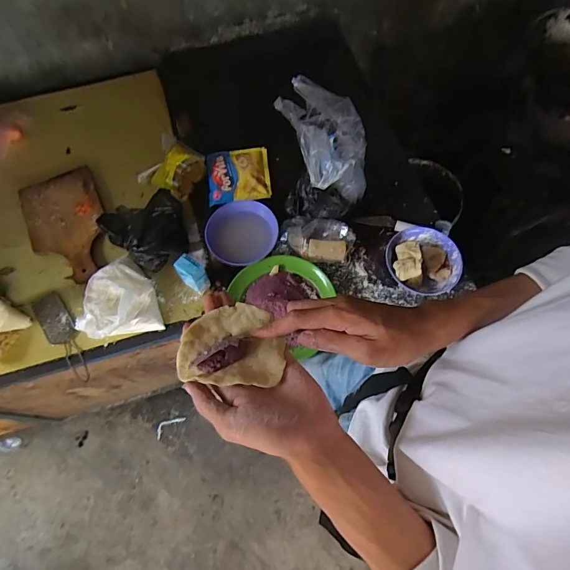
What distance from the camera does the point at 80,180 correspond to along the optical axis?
0.898 m

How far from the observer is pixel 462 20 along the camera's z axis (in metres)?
1.181

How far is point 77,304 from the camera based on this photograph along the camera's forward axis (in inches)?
31.22

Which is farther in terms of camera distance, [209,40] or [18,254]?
[209,40]

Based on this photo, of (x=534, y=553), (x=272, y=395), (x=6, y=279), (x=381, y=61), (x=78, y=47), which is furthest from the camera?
(x=381, y=61)

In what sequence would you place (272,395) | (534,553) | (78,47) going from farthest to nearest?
(78,47) → (272,395) → (534,553)

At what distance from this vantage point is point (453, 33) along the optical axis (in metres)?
1.203

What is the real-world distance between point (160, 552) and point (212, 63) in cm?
152.6

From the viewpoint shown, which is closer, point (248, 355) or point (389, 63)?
point (248, 355)

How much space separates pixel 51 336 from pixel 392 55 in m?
1.251

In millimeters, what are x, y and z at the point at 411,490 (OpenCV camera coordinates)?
(114, 185, 344)

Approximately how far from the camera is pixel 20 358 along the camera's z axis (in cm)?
74.3

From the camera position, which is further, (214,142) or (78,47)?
(214,142)

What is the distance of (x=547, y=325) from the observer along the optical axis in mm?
275

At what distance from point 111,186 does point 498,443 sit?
3.052ft

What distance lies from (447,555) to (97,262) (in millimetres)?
804

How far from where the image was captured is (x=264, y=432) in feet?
0.987

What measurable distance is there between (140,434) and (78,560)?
403mm

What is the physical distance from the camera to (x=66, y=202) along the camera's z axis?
34.49 inches

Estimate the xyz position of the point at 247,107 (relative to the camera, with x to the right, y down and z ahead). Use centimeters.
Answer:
(-12.0, -56.3, 121.2)

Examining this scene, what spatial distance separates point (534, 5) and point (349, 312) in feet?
4.647

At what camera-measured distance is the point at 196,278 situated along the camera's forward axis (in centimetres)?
72.0

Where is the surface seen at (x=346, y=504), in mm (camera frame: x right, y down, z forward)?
(49, 173, 300)
